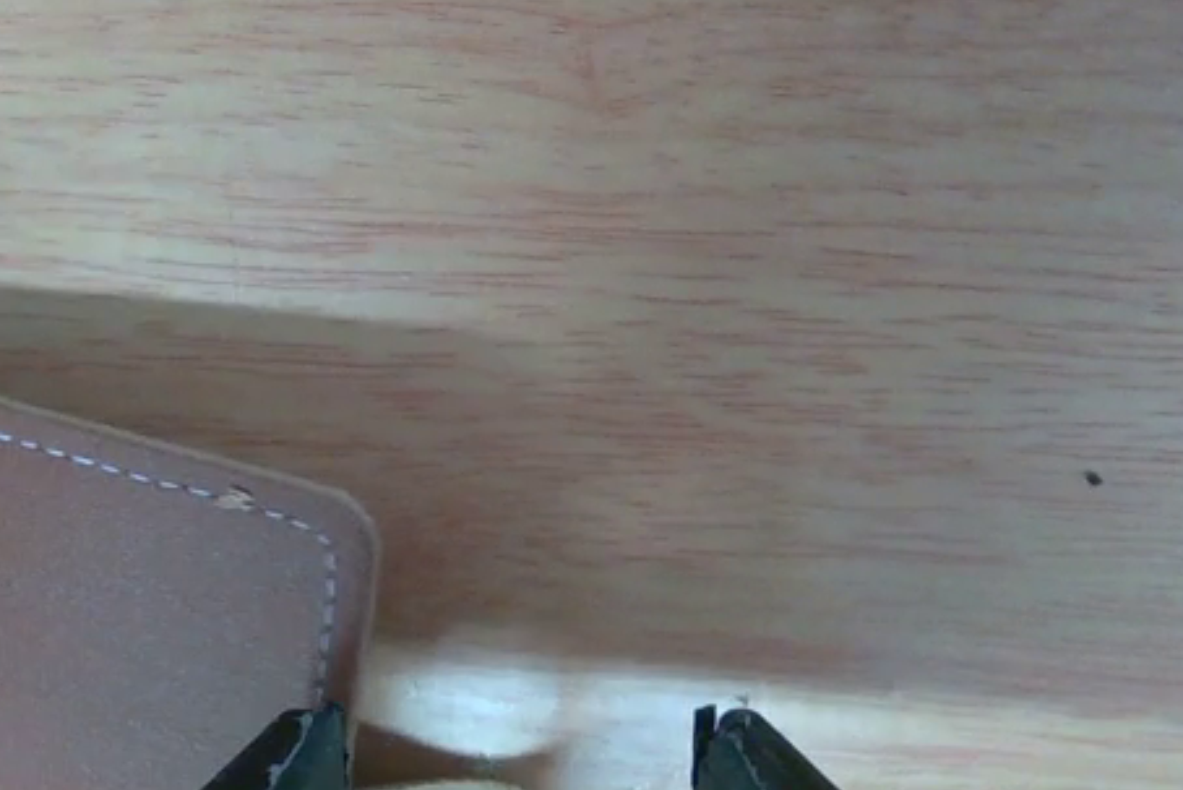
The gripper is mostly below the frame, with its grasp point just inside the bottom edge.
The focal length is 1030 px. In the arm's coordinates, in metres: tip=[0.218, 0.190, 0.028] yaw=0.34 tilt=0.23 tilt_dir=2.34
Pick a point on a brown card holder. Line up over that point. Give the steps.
Brown card holder: pixel (56, 616)
Where the gripper would land: (539, 655)
Gap right in the image ≈ -0.053 m
Gap up in the image ≈ 0.006 m
Image right, in the arm's axes = (cos(yaw), sin(yaw)) = (cos(0.34), sin(0.34)) = (0.943, 0.333)
Image up, in the arm's axes = (-sin(yaw), cos(yaw)) = (-0.333, 0.943)
Move = gap right * image right + gap up * image up = -0.053 * (0.943, 0.333) + 0.006 * (-0.333, 0.943) = (-0.052, -0.012) m
New position = tip + move = (0.218, 0.190) + (-0.052, -0.012) = (0.166, 0.178) m
Length of the move = sqrt((-0.052)^2 + (-0.012)^2) = 0.053 m
Lined up to begin with (within 0.02 m)? 0.053 >= 0.02, so no
